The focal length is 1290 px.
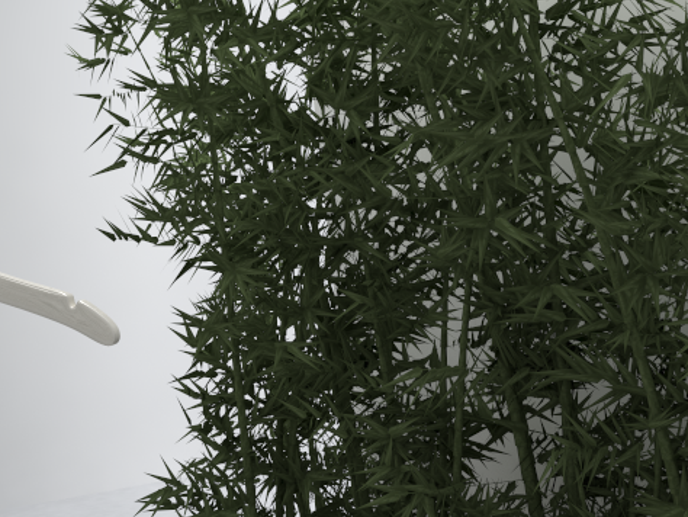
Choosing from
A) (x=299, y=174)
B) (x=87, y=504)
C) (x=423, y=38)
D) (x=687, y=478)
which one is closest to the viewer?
(x=423, y=38)

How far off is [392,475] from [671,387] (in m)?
0.83

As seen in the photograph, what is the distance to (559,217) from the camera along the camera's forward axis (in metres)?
3.26

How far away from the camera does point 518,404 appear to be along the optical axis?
3229 millimetres

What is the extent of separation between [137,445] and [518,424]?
19.0ft

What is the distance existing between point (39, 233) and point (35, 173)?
39cm

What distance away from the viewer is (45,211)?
845 centimetres

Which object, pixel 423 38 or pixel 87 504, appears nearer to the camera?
pixel 423 38

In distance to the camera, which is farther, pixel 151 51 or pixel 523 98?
pixel 151 51

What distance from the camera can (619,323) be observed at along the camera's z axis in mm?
2794

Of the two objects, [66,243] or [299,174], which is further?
[66,243]

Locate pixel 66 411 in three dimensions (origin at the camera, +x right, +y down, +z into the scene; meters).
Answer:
(-1.82, 1.00, 8.44)

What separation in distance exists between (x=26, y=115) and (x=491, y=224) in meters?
6.06

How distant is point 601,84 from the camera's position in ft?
9.07

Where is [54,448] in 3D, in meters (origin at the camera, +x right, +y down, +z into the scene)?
(-1.89, 1.24, 8.40)

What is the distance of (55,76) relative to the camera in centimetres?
852

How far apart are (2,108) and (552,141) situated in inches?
207

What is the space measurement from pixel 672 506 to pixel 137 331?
21.0ft

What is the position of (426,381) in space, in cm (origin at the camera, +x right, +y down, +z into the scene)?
(19, 29, 302)

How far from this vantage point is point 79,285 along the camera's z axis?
28.0ft

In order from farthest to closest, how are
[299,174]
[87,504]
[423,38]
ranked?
[87,504]
[299,174]
[423,38]

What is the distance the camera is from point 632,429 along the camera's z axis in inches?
111

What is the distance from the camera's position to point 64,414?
8.44 meters
